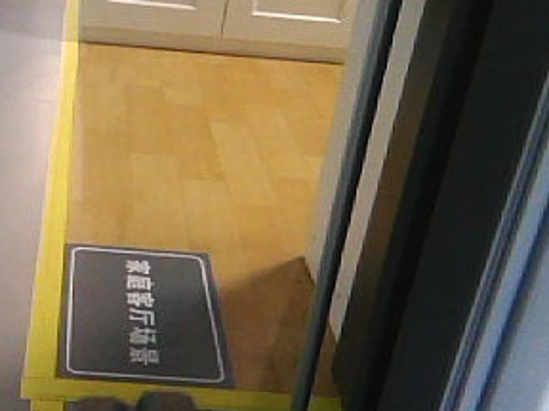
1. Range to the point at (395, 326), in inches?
The camera is 22.4 in from the point at (395, 326).
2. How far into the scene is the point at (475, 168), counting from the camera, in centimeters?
49.7 cm, roughly.
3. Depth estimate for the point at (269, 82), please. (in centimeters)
The point at (269, 82) sits about 312.2 cm away.
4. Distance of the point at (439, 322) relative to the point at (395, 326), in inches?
~1.7 in
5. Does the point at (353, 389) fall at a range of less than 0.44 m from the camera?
No
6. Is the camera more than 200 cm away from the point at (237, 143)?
Yes
